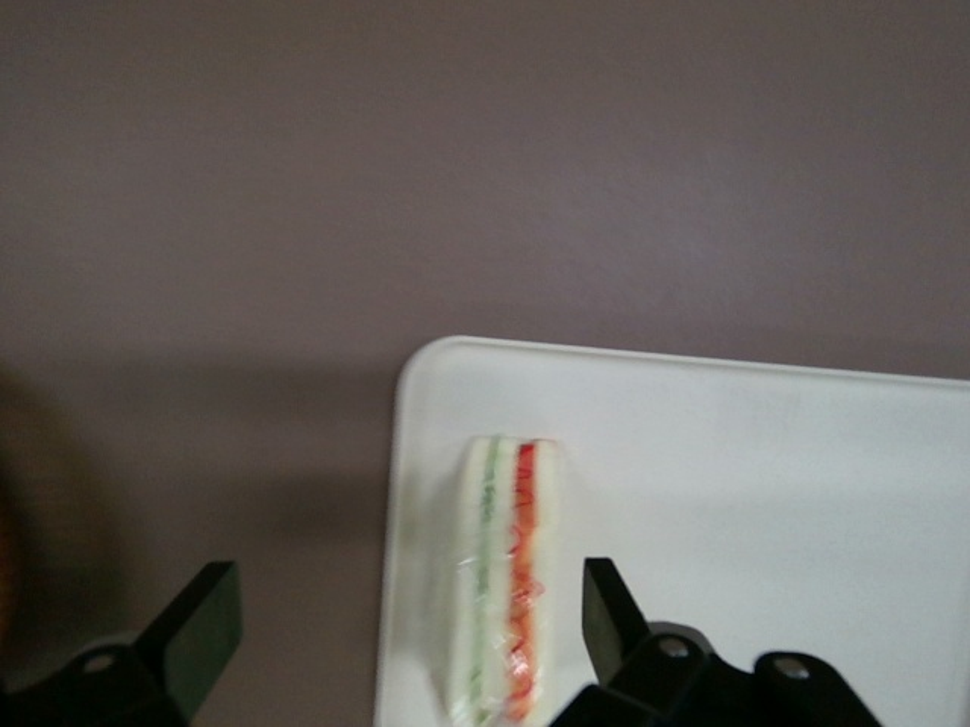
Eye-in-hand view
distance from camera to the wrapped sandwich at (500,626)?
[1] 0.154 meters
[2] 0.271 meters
2
